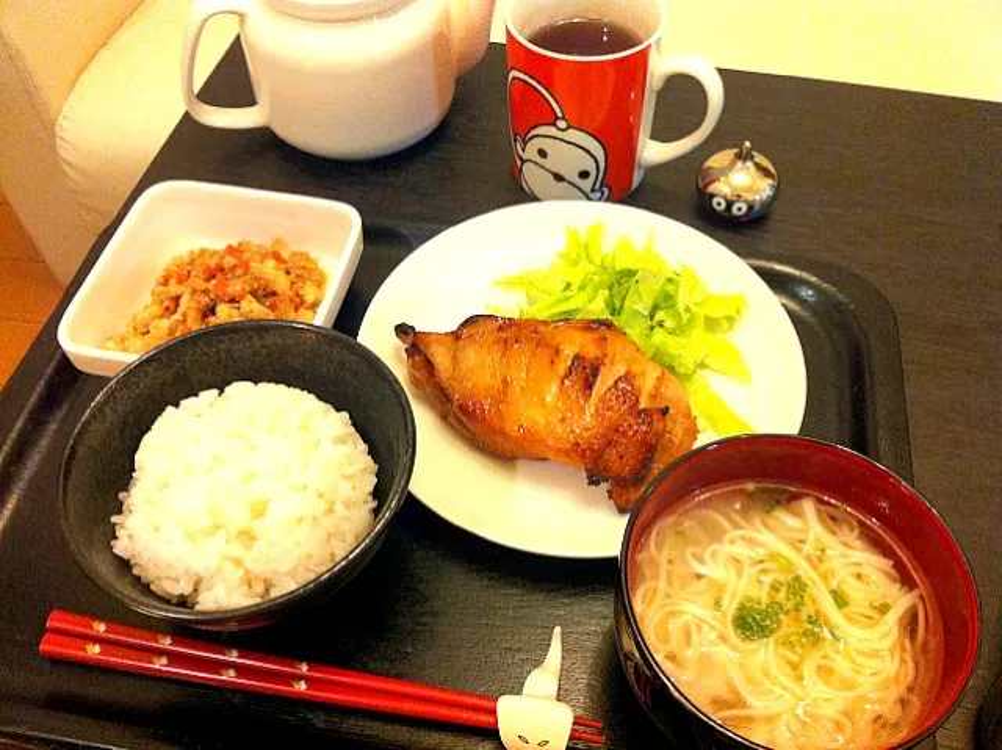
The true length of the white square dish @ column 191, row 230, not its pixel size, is six inches.
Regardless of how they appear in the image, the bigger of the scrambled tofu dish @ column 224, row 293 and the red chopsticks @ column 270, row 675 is the red chopsticks.
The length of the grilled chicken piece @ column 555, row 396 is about five inches.
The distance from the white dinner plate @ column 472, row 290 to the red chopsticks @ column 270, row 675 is eight inches.
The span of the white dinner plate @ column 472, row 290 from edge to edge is seven inches.
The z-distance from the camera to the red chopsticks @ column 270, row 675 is twenty inches.
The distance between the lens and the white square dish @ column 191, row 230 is twenty-six inches.
